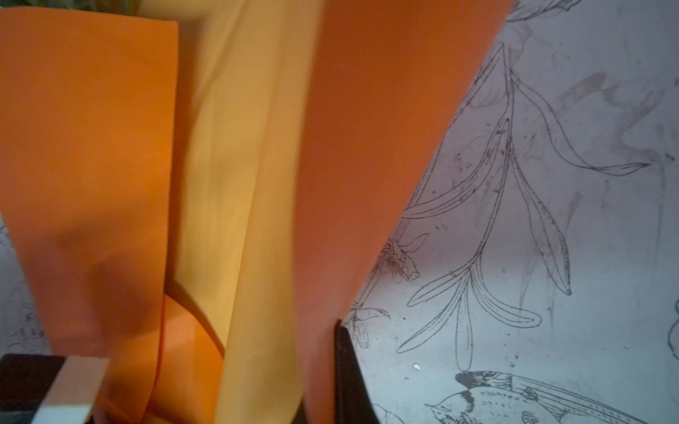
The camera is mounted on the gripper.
The camera sees the surface at 468,290 at a depth of 142mm.
The camera is separated from the surface at 511,183 by 136mm.
Measured from the camera, the surface at 572,98 is 128mm away.
Measured from the camera, the surface at 565,158 is 129mm away.
The depth of the surface at 585,382 is 127mm.
